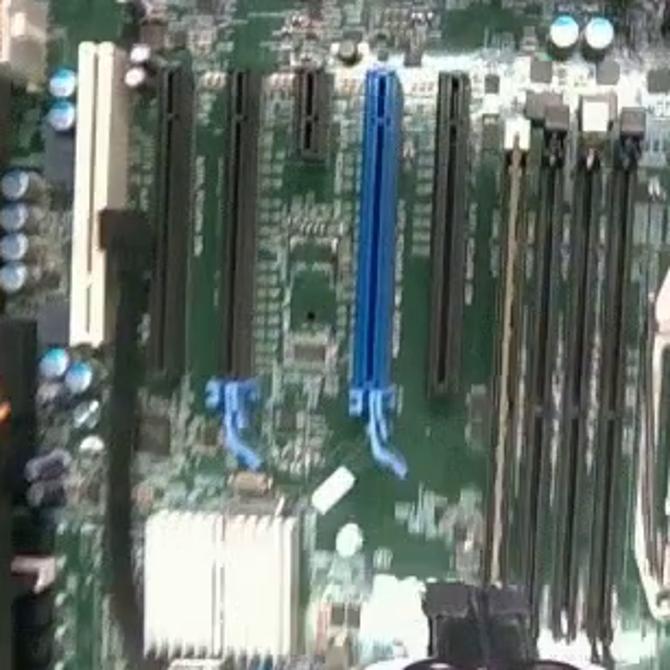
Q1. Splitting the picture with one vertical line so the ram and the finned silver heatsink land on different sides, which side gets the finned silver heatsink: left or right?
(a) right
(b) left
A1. b

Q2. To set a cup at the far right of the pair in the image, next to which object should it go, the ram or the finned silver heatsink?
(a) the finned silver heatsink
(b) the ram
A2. b

